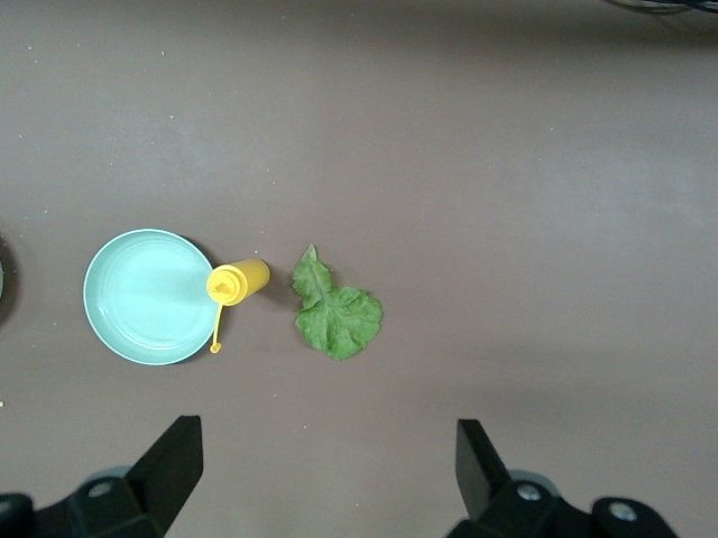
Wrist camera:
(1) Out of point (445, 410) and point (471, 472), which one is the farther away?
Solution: point (445, 410)
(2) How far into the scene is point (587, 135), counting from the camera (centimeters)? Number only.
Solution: 62.0
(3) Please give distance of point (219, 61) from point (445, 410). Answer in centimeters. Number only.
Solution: 61.1
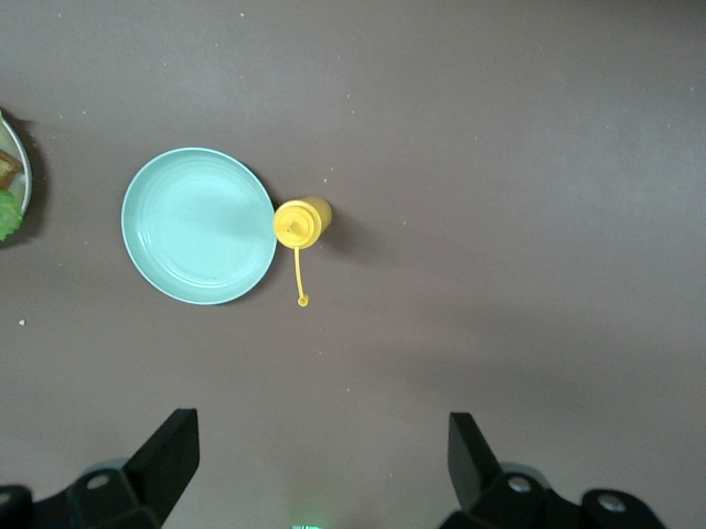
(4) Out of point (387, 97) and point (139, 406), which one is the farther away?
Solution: point (139, 406)
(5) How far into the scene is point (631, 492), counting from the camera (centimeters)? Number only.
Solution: 61.8
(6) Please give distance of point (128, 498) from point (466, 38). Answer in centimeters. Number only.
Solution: 55.0
